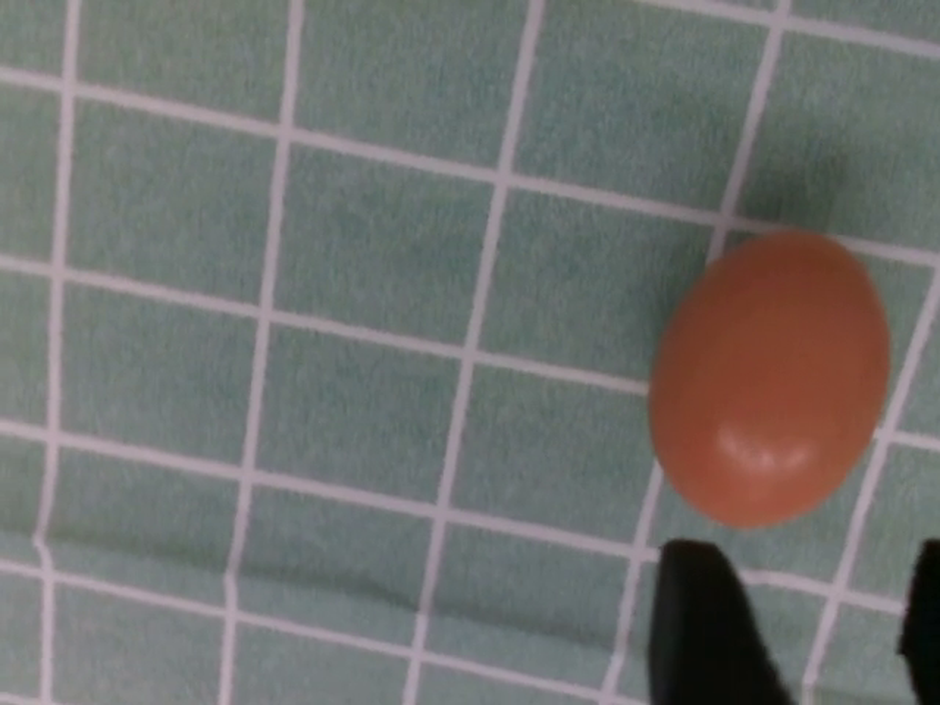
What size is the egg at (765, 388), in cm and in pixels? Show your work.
Physical span ~ 5.6 cm
Endpoints: (711, 517), (829, 240)
Span in the image = sqrt((829 - 711)**2 + (517 - 240)**2) = 301 px
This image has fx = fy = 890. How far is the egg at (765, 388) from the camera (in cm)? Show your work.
Depth = focal length * physical span / span in the image = 890 * 5.6 / 301 = 16.6 cm
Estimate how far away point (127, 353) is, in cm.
20.8
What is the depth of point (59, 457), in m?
0.218
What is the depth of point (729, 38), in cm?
17.9
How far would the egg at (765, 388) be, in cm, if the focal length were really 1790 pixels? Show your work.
Depth = focal length * physical span / span in the image = 1790 * 5.6 / 301 = 33.3 cm
